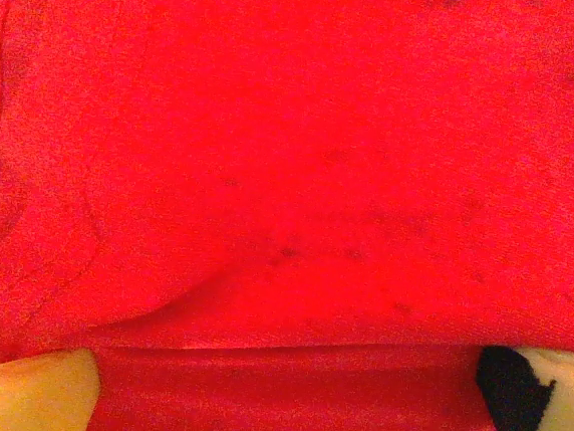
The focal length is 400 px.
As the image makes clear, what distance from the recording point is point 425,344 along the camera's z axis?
8.8 cm

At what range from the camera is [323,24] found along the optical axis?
3.02 inches

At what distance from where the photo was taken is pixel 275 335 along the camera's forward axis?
88 millimetres

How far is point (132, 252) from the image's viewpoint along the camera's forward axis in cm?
8.8

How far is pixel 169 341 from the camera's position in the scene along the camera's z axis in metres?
0.088

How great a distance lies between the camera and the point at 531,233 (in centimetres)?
8.4

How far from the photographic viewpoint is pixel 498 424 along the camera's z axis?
0.089 metres

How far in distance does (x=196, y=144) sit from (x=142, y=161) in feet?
0.040

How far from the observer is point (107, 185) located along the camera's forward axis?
0.278 ft

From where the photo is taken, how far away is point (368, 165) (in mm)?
83

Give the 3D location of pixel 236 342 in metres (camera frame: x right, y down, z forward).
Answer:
(-0.011, 0.028, 0.088)

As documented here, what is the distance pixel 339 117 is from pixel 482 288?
4.7 centimetres

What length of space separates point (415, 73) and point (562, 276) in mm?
53

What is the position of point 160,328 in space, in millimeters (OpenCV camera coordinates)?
(-28, 25, 88)

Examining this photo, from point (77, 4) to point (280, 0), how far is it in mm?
40

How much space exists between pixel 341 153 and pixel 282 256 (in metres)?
0.026

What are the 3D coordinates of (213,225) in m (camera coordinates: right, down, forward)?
(-0.016, 0.002, 0.088)

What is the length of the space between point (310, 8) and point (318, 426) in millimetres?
96
